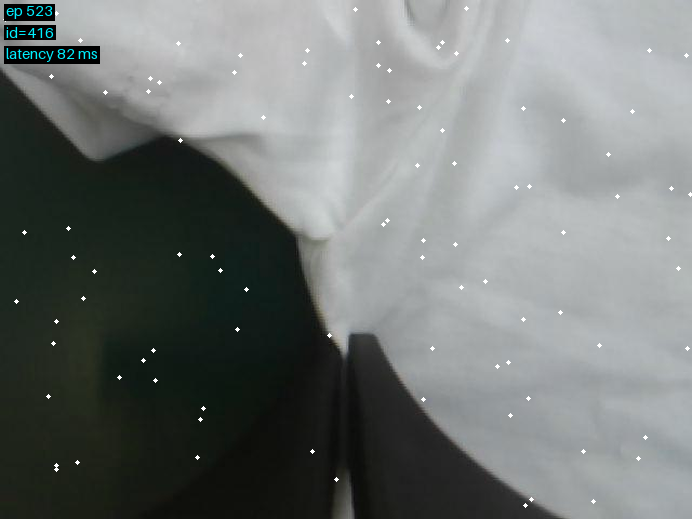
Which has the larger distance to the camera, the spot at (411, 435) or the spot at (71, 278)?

The spot at (71, 278).

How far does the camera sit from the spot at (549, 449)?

Approximately 13.1 cm.

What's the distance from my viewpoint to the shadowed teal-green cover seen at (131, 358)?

Approximately 12.1 cm.

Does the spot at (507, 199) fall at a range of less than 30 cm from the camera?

Yep.

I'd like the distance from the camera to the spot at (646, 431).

Approximately 13.2 cm.

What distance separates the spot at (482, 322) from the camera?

Approximately 12.9 cm.

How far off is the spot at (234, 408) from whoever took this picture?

Approximately 12.3 cm.

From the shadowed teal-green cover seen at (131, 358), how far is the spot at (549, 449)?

Approximately 10.1 cm.

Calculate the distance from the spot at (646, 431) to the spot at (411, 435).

Approximately 8.6 cm.

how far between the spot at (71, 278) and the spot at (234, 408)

Approximately 4.6 cm.

